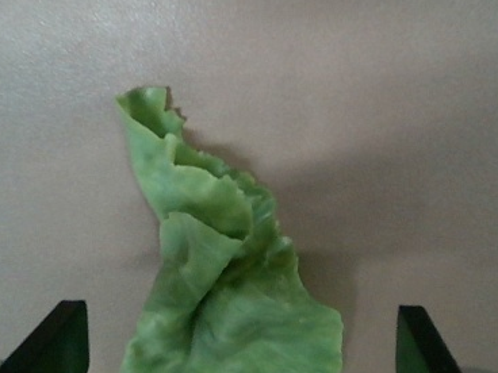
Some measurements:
**What tool-frame translation puts the tip on the wrinkly green lettuce seen at (234, 349)? Use a full sentence.**
Relative to the jaws and in their own frame, the wrinkly green lettuce seen at (234, 349) is 0.5 cm left, 1.8 cm down and 2.4 cm forward.

